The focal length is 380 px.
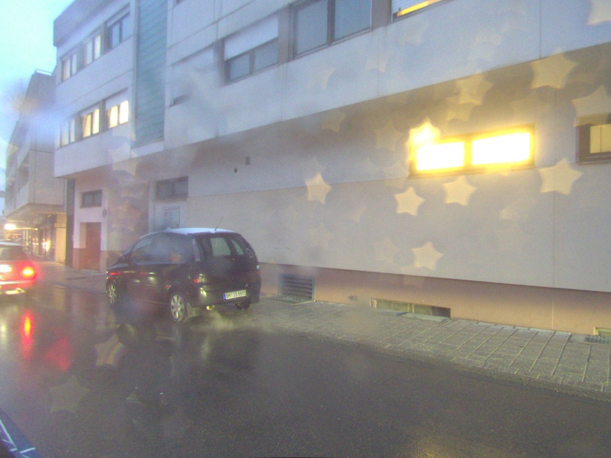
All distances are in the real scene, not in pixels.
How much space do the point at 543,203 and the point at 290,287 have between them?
5562mm

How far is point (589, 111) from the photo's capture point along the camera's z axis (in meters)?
5.68

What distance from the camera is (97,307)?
53.1 feet

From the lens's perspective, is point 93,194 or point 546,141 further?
point 93,194

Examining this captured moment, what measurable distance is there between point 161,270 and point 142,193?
11523mm

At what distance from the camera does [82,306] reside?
17646 mm

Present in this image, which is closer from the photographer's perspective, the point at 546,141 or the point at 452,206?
the point at 546,141

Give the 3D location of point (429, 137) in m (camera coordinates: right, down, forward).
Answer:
(2.33, -1.67, 7.19)

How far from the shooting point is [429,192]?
23.4 ft

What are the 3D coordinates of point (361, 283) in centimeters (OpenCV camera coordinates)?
(118, 112, 804)

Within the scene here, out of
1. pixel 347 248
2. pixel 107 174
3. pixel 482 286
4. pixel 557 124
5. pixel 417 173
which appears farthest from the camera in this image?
pixel 107 174

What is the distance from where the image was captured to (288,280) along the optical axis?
933cm

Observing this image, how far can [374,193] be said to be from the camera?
7.84 m

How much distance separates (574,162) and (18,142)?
38021 millimetres

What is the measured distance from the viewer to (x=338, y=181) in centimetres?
844

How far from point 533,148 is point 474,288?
241cm

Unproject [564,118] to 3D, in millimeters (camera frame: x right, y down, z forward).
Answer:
(3930, -1636, 5857)

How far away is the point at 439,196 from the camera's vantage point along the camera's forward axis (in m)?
7.01

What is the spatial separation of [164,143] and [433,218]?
834cm

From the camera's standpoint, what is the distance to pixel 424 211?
23.6ft

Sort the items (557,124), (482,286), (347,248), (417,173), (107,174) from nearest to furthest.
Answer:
(557,124) < (482,286) < (417,173) < (347,248) < (107,174)

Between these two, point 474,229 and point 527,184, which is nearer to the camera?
point 527,184

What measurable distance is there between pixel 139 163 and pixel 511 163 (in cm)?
1219
